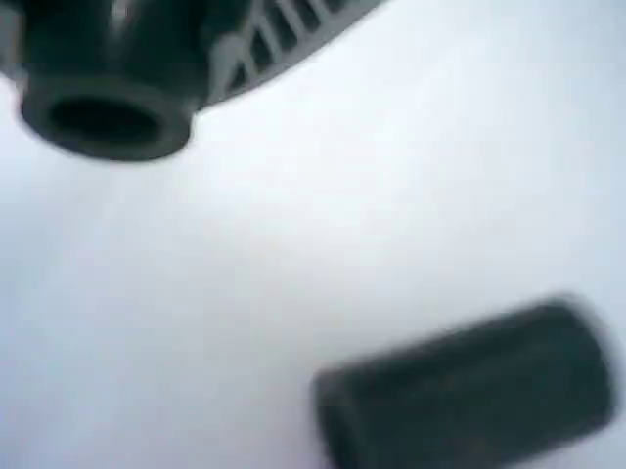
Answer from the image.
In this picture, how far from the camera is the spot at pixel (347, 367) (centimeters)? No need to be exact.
Its depth is about 18cm.

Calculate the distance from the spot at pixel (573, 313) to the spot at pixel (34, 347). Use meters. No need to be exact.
About 0.21m, straight-line.

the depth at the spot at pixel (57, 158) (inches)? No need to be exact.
Close to 6in.

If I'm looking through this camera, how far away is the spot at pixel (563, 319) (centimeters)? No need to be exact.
Its depth is about 18cm.

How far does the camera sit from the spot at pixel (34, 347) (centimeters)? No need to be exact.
About 17cm.

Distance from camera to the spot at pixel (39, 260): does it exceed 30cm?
no

